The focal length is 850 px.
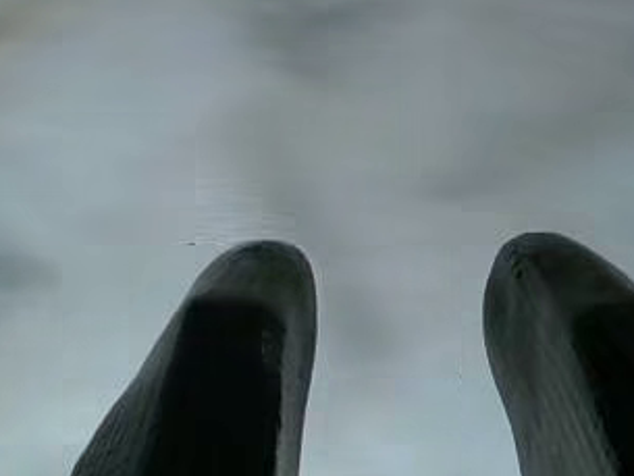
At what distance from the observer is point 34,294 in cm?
85.2

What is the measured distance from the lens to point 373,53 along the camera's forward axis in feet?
2.611

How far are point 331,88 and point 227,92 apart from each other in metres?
0.101

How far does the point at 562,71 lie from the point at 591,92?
0.034 metres

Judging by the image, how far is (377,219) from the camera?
0.795 m

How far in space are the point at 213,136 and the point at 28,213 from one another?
208 mm

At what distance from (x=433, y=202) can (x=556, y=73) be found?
170 millimetres

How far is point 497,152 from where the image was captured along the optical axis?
0.788m

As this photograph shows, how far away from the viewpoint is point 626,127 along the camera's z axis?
2.594 feet

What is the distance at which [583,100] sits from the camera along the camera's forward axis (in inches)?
31.11

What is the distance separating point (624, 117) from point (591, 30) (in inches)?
3.52

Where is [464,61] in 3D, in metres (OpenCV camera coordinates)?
(0.140, -0.167, 0.790)

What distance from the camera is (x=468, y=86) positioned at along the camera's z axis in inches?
31.11

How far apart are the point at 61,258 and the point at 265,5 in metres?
0.321

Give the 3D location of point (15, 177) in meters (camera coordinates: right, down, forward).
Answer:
(-0.305, -0.062, 0.860)

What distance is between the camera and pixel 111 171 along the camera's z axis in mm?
835

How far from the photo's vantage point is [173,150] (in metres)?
0.823

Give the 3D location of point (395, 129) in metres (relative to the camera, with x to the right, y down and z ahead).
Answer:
(0.075, -0.102, 0.794)
